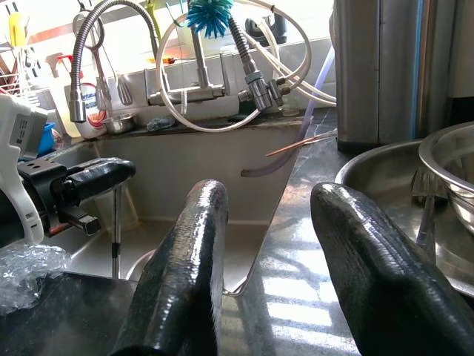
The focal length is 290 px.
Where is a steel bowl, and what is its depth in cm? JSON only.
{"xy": [121, 124], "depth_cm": 69.0}
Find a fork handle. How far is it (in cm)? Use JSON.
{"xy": [425, 237], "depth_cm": 17.2}
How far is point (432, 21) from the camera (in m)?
0.256
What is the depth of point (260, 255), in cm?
20.2
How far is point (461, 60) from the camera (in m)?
0.272
